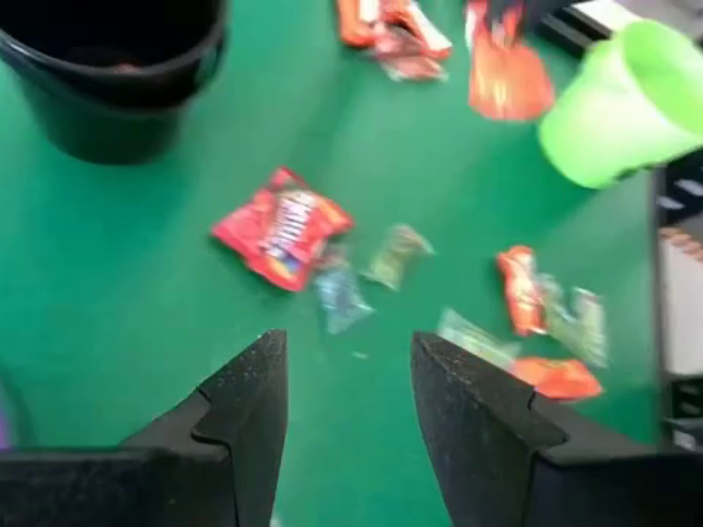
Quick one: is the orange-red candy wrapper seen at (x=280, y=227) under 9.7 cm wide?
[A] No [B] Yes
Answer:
[B]
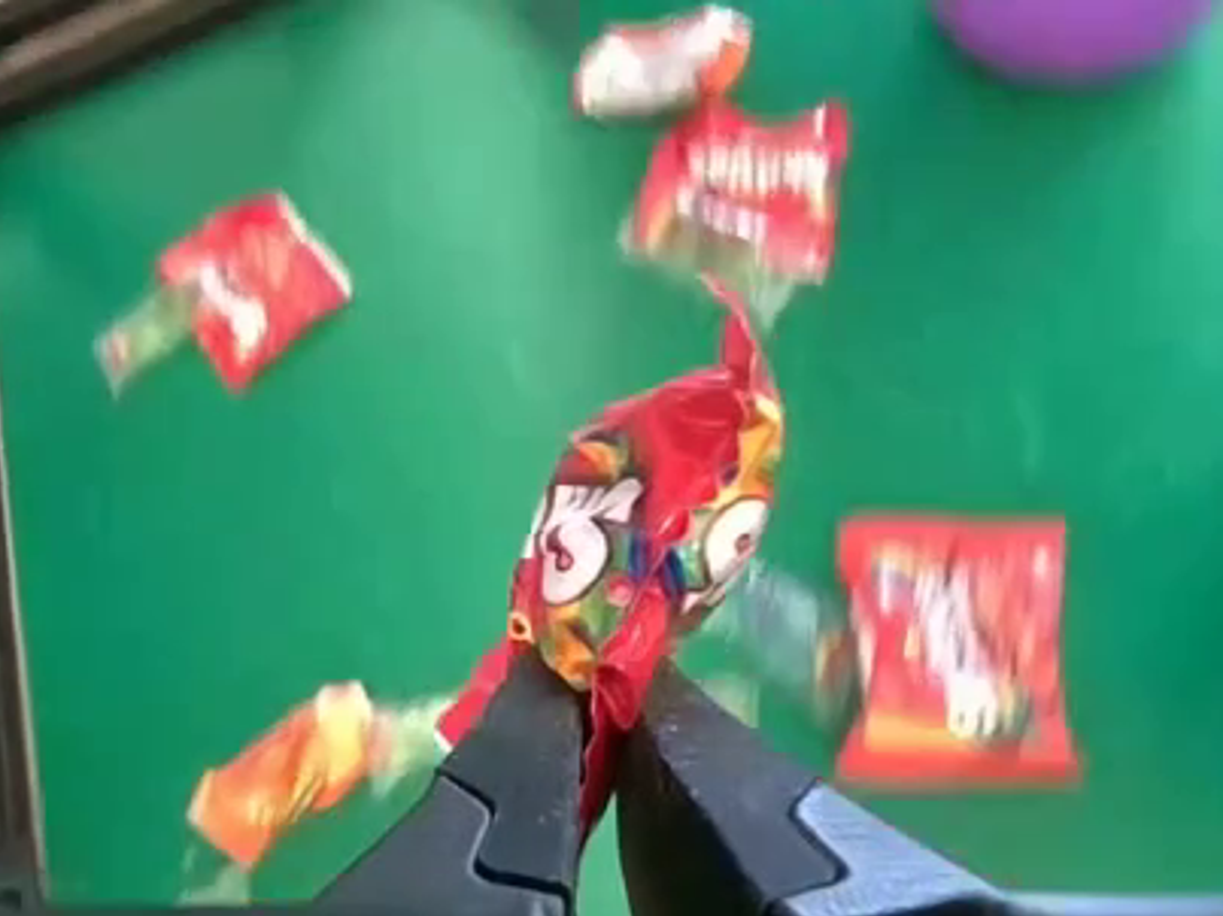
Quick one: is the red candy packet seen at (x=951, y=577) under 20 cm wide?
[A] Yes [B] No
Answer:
[A]
